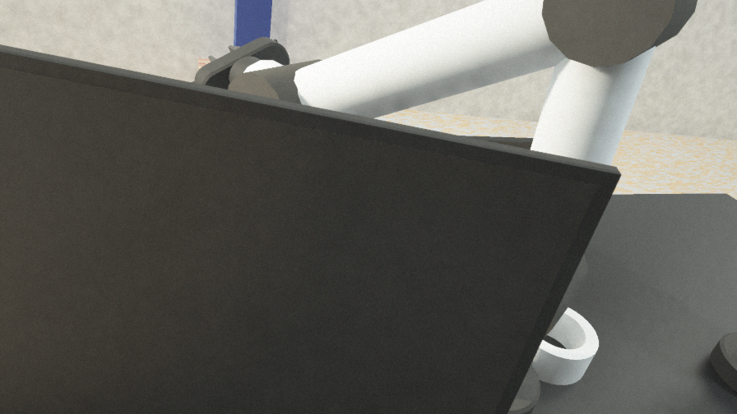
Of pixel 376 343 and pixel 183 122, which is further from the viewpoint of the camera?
pixel 376 343

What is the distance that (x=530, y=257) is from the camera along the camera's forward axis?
0.29 meters

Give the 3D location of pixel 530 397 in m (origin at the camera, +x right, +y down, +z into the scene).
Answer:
(0.188, 0.222, 0.606)

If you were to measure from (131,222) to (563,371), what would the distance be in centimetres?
56.2

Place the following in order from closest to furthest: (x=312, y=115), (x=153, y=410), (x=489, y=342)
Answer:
(x=312, y=115)
(x=489, y=342)
(x=153, y=410)

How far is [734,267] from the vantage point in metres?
1.01

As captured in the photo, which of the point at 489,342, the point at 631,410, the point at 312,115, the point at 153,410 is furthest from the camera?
the point at 631,410

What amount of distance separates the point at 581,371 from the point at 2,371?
626 mm

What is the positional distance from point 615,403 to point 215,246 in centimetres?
58.5

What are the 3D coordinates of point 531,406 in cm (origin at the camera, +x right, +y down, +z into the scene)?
(18.7, 22.9, 59.9)

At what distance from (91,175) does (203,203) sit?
0.213ft

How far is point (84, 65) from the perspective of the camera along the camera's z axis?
265mm

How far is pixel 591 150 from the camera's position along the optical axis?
0.45 metres

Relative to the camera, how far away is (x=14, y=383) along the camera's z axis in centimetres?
40.1

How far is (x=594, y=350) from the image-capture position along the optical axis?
2.207ft

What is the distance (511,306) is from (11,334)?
0.35 meters

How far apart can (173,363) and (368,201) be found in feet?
0.65

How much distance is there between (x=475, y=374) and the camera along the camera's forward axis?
344 millimetres

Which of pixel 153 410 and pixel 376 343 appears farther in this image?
pixel 153 410

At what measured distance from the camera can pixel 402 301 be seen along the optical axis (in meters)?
0.32

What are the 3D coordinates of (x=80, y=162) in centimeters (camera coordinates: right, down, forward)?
(-16.1, -2.5, 29.2)

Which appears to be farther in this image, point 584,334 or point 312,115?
point 584,334

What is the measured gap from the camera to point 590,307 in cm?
82.6
